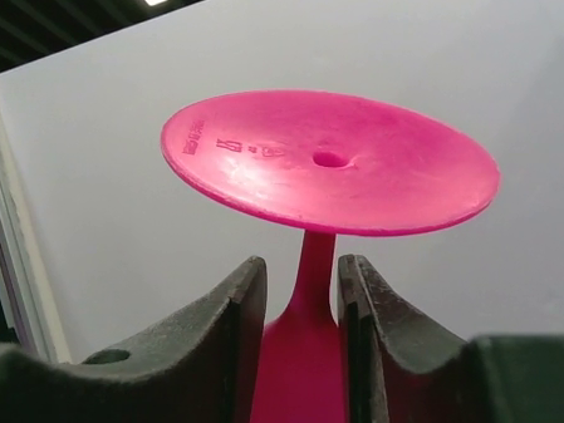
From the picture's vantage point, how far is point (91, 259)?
66.7 cm

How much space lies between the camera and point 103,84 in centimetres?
68.1

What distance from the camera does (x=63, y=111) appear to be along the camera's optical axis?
2.256ft

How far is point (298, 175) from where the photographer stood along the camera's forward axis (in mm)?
121

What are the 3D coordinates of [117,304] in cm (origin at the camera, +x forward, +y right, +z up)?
(65.7, -21.0, -12.0)

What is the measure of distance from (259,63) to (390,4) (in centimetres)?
18.5

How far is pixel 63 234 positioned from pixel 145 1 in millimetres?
2157

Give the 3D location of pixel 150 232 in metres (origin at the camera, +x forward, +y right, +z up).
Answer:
(0.656, -0.169, -0.028)

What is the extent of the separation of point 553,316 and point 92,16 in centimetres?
269.8

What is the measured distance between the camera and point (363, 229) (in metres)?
0.101

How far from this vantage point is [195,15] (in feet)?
2.185

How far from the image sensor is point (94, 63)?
2.247ft

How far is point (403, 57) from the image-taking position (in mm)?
614

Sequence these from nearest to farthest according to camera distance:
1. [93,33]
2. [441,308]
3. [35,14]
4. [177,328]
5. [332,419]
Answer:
[177,328] → [332,419] → [441,308] → [35,14] → [93,33]

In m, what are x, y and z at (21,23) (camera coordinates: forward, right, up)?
(2.549, -1.282, 0.933)

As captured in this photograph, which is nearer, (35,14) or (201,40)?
(201,40)

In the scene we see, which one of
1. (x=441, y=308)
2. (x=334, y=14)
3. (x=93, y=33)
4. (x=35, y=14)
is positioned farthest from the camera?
(x=93, y=33)

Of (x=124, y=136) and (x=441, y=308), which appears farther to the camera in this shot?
(x=124, y=136)

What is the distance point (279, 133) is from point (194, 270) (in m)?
0.524

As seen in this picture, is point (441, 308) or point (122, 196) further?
point (122, 196)

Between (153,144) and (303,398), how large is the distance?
56.7cm

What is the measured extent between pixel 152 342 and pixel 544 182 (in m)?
0.601

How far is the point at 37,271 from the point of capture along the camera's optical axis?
0.662 m
